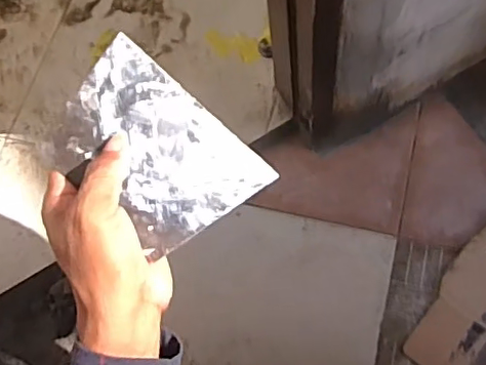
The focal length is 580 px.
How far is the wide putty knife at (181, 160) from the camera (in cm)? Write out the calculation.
Opposite edges: (90, 69), (239, 206)
Actual size across the view ≈ 13.6 cm
Size in pixels = √((239 − 90)² + (206 − 69)²) = 202 px
Distance = focal length × actual size / size in pixels = 580 × 13.6 / 202 = 39.0 cm
